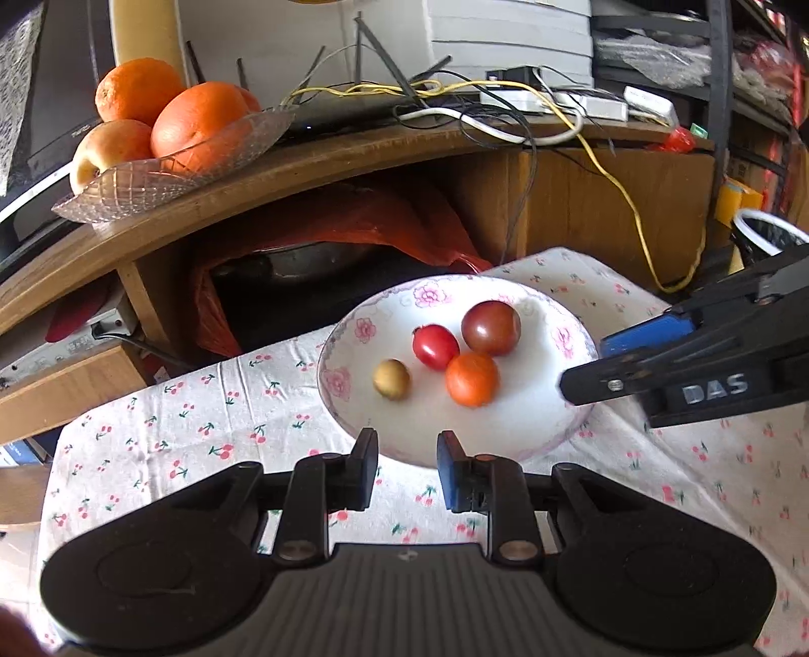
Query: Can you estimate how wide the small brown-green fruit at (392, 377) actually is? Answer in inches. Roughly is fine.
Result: Close to 1 inch.
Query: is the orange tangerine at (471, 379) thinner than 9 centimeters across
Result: Yes.
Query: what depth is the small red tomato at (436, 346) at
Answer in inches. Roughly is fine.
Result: It's about 10 inches away.
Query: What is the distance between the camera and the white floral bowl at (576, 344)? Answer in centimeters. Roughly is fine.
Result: I'd estimate 24 centimeters.
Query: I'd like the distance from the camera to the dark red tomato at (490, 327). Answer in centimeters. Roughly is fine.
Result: Approximately 25 centimeters.
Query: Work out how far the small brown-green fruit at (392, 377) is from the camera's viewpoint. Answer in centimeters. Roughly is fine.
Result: The small brown-green fruit at (392, 377) sits about 25 centimeters away.
